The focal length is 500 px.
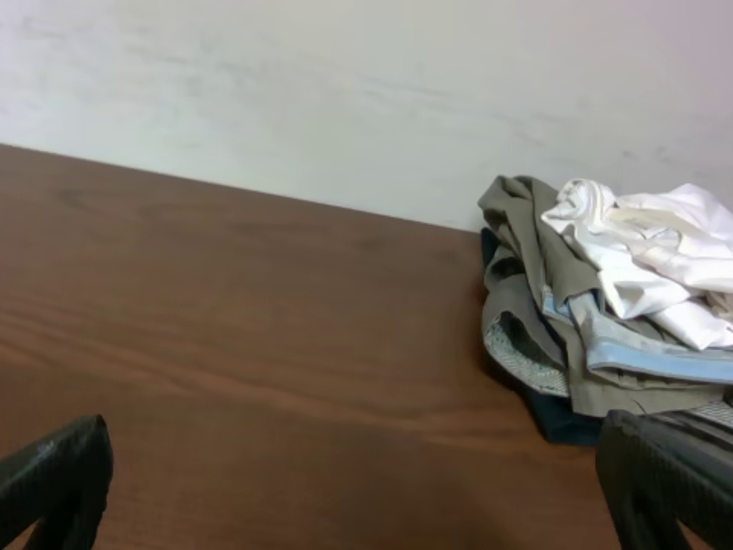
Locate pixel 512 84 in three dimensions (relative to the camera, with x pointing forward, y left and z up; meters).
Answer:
(0.538, -0.157, 0.206)

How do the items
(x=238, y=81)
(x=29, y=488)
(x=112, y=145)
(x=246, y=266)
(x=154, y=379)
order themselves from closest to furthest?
(x=29, y=488) → (x=154, y=379) → (x=246, y=266) → (x=238, y=81) → (x=112, y=145)

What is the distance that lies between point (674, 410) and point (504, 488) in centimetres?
12.1

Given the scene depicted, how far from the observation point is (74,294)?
0.385 meters

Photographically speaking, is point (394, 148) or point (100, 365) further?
point (394, 148)

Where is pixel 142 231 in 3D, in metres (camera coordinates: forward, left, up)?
(0.485, 0.223, 0.043)

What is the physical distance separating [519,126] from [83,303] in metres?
0.472

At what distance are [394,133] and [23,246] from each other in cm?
39.2

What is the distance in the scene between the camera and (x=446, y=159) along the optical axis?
22.99 inches

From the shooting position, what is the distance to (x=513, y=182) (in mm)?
486

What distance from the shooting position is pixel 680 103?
537mm

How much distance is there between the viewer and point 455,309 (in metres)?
0.468

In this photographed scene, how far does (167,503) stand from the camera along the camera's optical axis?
255 mm

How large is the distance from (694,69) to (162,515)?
0.620 meters

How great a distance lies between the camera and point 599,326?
0.319 metres

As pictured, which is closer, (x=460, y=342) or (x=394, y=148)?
(x=460, y=342)

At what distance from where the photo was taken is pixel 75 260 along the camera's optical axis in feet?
1.390

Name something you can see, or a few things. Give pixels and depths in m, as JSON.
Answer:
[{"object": "white garment", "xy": [706, 275], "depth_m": 0.331}]
